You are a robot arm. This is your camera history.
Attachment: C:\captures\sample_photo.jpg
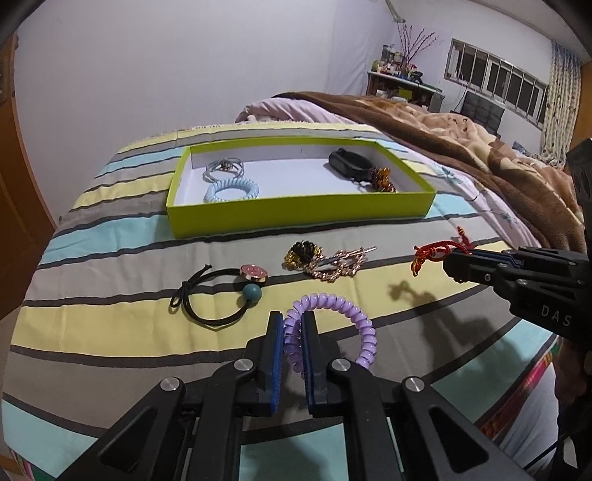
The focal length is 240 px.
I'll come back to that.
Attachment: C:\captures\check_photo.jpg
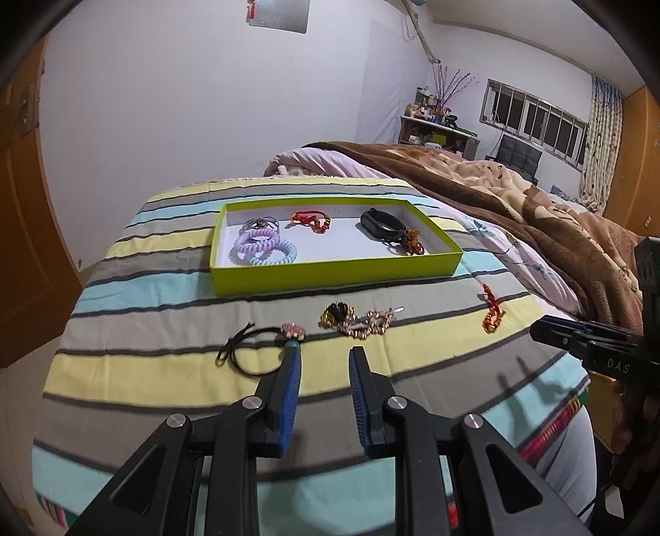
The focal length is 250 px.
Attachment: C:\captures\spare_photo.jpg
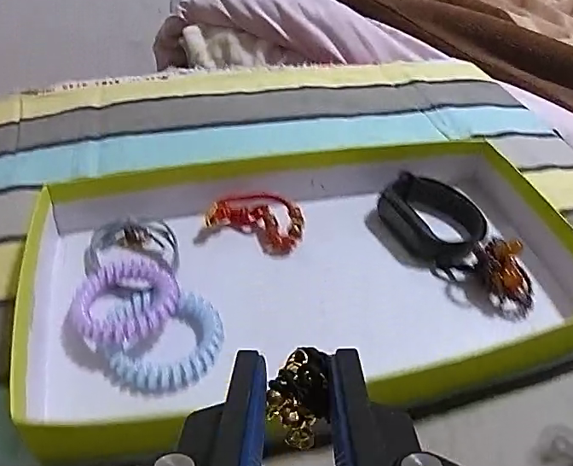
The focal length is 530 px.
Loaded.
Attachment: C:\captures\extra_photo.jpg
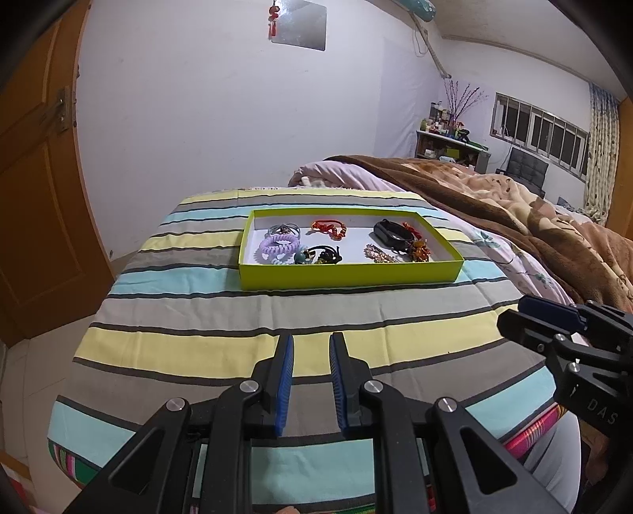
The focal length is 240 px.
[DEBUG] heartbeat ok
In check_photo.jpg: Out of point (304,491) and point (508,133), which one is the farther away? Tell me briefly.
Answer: For point (304,491) versus point (508,133), the deeper object is point (508,133).
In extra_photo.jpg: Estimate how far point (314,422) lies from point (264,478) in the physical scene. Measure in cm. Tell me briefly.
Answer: From point (264,478) to point (314,422) it is 5.5 cm.
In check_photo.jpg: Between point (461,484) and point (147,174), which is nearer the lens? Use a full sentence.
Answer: In the depth comparison of point (147,174) and point (461,484), the closer one is point (461,484).
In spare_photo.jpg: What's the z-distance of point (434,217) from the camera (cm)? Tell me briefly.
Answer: The image puts point (434,217) at a depth of 31.4 cm.
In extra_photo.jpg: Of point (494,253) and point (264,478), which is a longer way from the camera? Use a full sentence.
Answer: Comparing point (264,478) and point (494,253), the more distant object is point (494,253).
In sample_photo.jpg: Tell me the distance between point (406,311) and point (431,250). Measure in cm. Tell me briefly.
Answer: The estimated distance from point (431,250) to point (406,311) is 4.9 cm.
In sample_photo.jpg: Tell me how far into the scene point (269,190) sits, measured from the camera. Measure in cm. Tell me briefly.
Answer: The camera is separated from point (269,190) by 26.1 cm.
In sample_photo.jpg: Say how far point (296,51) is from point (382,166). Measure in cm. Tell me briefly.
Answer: Going straight from point (296,51) to point (382,166) covers 157.3 cm.
